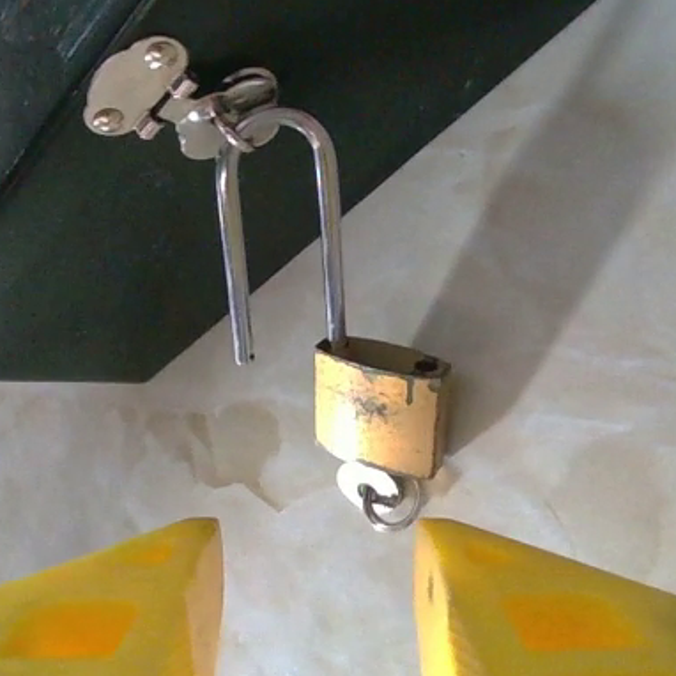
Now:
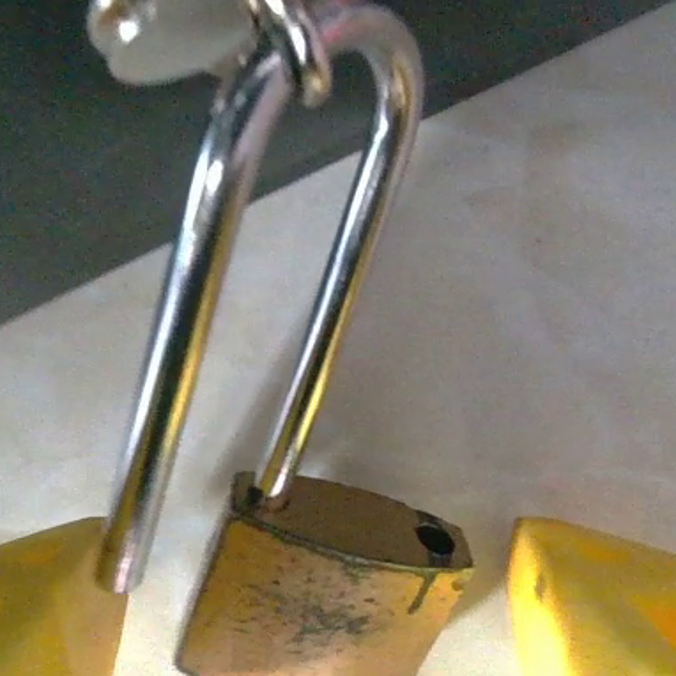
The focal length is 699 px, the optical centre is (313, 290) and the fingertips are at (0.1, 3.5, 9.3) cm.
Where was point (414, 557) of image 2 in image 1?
[403, 369]
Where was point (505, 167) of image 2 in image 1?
[472, 165]
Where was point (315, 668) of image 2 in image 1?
[370, 438]
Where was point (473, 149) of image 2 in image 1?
[454, 157]
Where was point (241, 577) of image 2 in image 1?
[324, 383]
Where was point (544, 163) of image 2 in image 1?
[493, 158]
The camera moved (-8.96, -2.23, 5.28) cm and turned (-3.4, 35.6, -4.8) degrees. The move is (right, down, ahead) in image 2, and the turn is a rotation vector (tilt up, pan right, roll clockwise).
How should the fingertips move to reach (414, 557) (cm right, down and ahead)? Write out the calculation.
In image 1: (403, 369)
Lens distortion: small
Corrected for the turn = (403, 369) rotated by (3.4, -35.6, 4.8) degrees = (-68, 321)
Shift in x = -68 - 414 = -482 px
Pixels from centre = -68 - 313 = -381 px
Depth = (focal length * move right - pixels from centre * move ahead) / shift = (699 * (-8.96) - (-381) * 5.28) / (-482) = (-6263.04 - (-2011.68)) / (-482) = -4251.36 / (-482) = 8.8 cm
Right of the camera = (x - centre x) * depth / focal length = (414 - 313) * 8.8 / 699 = 1.3 cm
Down from the camera = (y - centre y) * depth / focal length = (557 - 290) * 8.8 / 699 = 3.4 cm
From the fingertips = (right, down, depth) - fingertips = (1.3, 3.4, 8.8) - (0.1, 3.5, 9.3) = (1.2, -0.1, -0.5) cm
Is that point where the fingertips would close? yes
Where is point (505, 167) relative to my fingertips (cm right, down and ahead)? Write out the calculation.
In image 1: (472, 165)
Lens distortion: small
Corrected for the turn = (472, 165) rotated by (3.4, -35.6, 4.8) degrees = (32, 108)
Shift in x = 32 - 505 = -473 px
Pixels from centre = 32 - 313 = -281 px
Depth = (focal length * move right - pixels from centre * move ahead) / shift = (699 * (-8.96) - (-281) * 5.28) / (-473) = (-6263.04 - (-1483.68)) / (-473) = -4779.36 / (-473) = 10.1 cm
Right of the camera = (x - centre x) * depth / focal length = (505 - 313) * 10.1 / 699 = 2.8 cm
Down from the camera = (y - centre y) * depth / focal length = (167 - 290) * 10.1 / 699 = -1.8 cm
From the fingertips = (right, down, depth) - fingertips = (2.8, -1.8, 10.1) - (0.1, 3.5, 9.3) = (2.7, -5.3, 0.8) cm
Is that point where the fingertips would close? no
